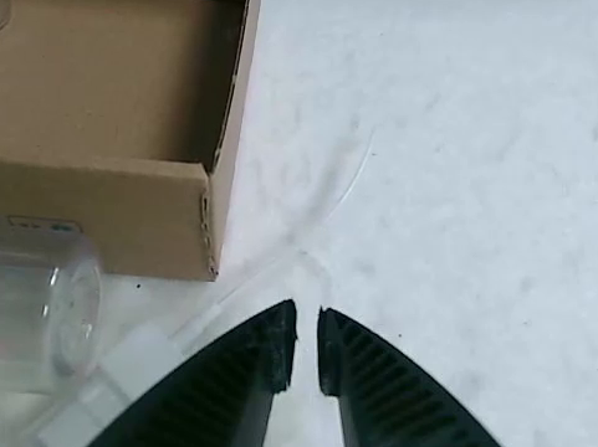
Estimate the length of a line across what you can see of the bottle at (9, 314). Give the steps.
Actual span ≈ 4.2 cm
Endpoints: (4, 389), (15, 225)
Apparent span = sqrt((15 - 4)^2 + (389 - 225)^2) = 164 px
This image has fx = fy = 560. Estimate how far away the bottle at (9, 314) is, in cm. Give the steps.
Depth = focal length * actual span / apparent span = 560 * 4.2 / 164 = 14.3 cm
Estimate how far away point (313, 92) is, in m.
0.237
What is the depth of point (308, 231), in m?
0.198
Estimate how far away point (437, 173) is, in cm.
22.1
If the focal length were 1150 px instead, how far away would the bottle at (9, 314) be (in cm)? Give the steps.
Depth = focal length * actual span / apparent span = 1150 * 4.2 / 164 = 29.5 cm
